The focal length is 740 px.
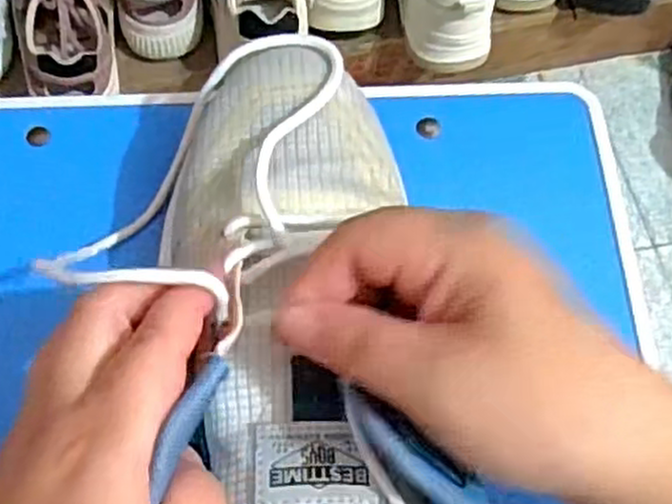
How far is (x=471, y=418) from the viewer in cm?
19.6

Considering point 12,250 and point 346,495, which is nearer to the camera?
point 346,495

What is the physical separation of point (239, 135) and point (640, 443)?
0.174 metres

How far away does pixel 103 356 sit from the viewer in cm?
20.7

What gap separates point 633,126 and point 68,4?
2.130 ft

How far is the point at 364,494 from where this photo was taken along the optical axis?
21.8 centimetres

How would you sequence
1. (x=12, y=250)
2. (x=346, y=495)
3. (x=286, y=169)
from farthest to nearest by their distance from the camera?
(x=12, y=250) > (x=286, y=169) > (x=346, y=495)

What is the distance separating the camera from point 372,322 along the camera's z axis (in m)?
0.213

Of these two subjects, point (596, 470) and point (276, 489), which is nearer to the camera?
point (596, 470)

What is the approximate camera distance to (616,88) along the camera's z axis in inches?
37.40

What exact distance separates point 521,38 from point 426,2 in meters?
0.170

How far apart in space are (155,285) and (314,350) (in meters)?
0.053

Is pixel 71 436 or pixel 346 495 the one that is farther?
pixel 346 495

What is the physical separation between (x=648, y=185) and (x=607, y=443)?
0.777m

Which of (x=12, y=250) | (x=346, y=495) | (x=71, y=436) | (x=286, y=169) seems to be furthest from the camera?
(x=12, y=250)

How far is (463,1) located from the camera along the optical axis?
720 mm

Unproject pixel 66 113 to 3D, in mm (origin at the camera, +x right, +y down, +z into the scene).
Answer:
(-131, -65, 351)

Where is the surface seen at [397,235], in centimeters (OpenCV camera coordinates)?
(1.6, -0.4, 21.1)

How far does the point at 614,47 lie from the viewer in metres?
0.950

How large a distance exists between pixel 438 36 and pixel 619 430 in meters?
0.621

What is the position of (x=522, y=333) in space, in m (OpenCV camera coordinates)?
(0.047, 0.022, 0.196)

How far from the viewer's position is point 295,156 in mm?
279

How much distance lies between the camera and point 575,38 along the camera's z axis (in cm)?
91.5
